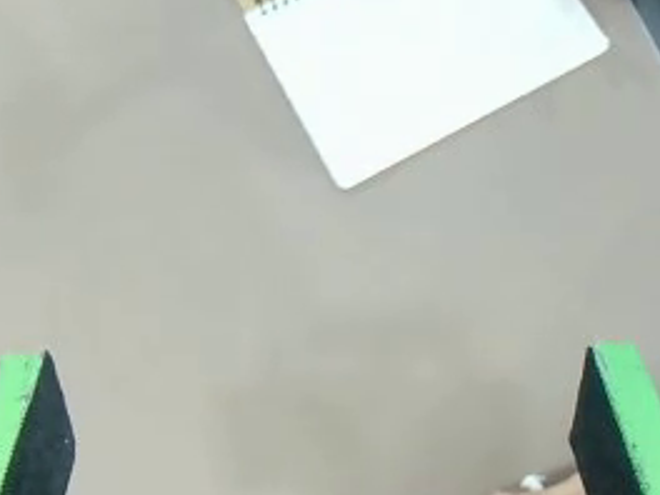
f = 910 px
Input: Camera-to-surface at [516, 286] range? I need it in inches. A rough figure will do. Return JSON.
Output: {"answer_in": 22}
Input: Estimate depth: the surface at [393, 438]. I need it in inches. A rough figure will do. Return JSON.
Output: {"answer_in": 21}
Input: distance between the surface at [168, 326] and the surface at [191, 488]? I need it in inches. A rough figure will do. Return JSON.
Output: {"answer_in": 4}
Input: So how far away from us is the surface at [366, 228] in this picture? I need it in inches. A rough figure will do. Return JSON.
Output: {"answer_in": 22}
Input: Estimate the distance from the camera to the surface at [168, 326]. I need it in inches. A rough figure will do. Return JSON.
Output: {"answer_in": 22}
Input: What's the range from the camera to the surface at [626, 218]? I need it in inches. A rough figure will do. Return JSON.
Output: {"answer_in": 22}
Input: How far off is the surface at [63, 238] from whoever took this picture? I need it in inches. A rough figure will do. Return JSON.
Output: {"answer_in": 23}
